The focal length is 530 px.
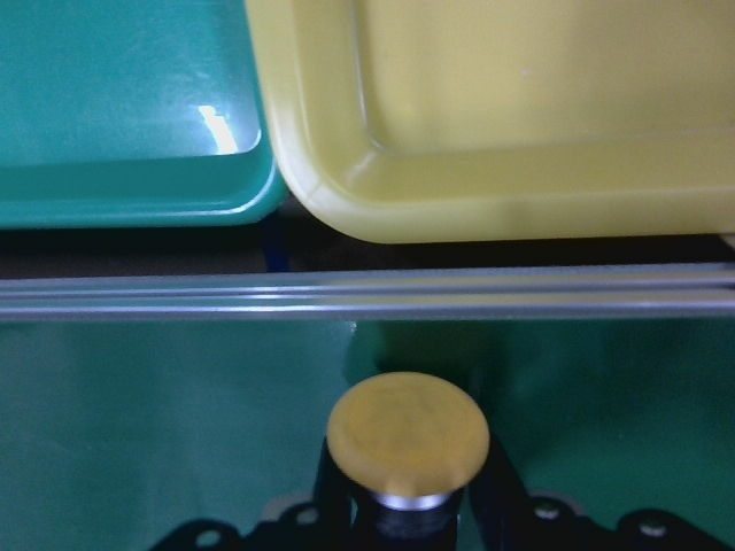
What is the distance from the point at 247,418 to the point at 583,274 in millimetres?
106

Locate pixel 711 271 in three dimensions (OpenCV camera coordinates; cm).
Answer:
(8.6, -0.1, 13.4)

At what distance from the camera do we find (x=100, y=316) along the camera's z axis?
0.161 meters

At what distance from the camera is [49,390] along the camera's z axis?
0.179 m

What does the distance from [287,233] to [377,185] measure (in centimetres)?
5.5

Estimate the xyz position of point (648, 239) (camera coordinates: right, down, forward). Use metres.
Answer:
(0.084, -0.011, 0.161)

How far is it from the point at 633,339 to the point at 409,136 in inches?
3.92

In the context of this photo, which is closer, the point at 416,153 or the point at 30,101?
the point at 416,153

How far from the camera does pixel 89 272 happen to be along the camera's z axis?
0.804 ft

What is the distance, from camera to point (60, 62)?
8.07 inches

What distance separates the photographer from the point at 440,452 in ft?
0.411

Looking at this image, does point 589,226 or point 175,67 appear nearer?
point 589,226

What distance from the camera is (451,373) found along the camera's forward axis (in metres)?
0.144

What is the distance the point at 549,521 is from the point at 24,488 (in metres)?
0.197

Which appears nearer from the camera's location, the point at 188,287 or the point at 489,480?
the point at 489,480

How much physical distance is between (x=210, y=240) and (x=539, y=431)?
149 millimetres

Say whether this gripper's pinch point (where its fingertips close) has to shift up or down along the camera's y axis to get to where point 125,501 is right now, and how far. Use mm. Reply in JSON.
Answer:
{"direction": "down", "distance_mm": 24}

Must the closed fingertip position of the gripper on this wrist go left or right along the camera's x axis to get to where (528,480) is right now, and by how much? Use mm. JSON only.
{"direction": "right", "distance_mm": 33}

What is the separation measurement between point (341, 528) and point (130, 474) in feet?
0.332

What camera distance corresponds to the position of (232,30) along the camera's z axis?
186 mm

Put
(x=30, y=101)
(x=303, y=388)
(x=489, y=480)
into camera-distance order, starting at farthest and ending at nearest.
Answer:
1. (x=30, y=101)
2. (x=303, y=388)
3. (x=489, y=480)

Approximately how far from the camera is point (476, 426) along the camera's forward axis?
131mm

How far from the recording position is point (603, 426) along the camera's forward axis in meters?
0.139

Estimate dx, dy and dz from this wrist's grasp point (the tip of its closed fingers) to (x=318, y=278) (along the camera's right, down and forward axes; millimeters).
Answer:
(-27, -57, 2)

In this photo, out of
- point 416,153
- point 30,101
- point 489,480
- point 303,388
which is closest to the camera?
point 489,480

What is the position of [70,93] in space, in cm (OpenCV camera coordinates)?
(-11.8, -7.2, 20.9)

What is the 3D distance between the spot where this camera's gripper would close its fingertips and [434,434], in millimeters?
37
